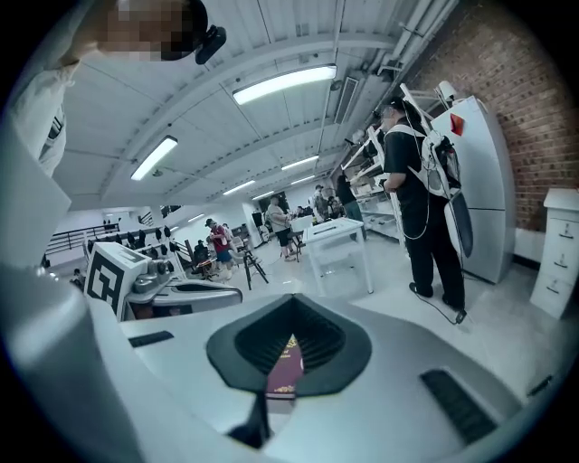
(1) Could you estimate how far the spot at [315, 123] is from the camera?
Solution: The range from the camera to the spot at [315, 123] is 260 cm.
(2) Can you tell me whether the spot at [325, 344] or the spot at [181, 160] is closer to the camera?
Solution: Looking at the spot at [325, 344] and the spot at [181, 160], what sits nearer the lens is the spot at [325, 344].
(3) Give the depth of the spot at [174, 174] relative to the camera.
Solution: From where the picture was taken, the spot at [174, 174] is about 254 cm away.
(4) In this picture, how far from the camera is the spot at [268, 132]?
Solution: From the viewpoint of this photo, the spot at [268, 132] is 258 cm away.
